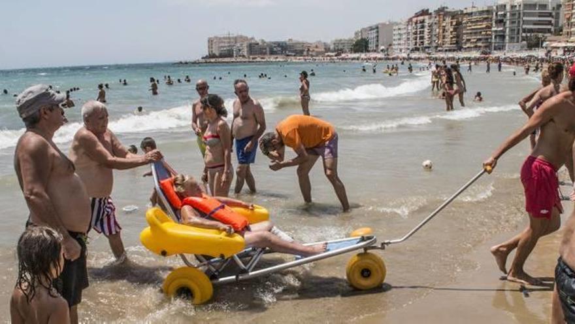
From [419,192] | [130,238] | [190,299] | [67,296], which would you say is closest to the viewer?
[67,296]

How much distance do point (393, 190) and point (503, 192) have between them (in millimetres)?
1547

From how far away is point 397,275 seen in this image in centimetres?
514

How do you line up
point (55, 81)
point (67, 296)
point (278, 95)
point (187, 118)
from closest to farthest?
point (67, 296), point (187, 118), point (278, 95), point (55, 81)

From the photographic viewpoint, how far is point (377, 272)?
15.4ft

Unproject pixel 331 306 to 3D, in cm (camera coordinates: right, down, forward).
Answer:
(35, 115, 451)

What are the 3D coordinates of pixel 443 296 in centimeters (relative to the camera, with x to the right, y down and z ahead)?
(126, 109, 457)

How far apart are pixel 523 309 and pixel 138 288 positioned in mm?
3220

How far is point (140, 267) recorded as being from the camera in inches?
217

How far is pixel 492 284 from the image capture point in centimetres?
479

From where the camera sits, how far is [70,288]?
3445mm

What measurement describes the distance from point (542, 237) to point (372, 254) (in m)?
2.34

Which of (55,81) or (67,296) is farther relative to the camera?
(55,81)

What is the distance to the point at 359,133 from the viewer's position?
589 inches

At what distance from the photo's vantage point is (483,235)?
6.19 meters

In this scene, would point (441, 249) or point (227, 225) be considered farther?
point (441, 249)

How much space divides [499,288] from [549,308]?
458 mm

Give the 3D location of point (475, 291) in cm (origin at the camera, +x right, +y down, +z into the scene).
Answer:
(155, 107, 464)

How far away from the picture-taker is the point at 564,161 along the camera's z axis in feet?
15.2

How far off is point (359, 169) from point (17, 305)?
7953 millimetres

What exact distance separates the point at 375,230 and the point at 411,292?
180 cm

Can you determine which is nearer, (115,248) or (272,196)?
(115,248)

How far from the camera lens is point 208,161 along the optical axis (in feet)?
23.1
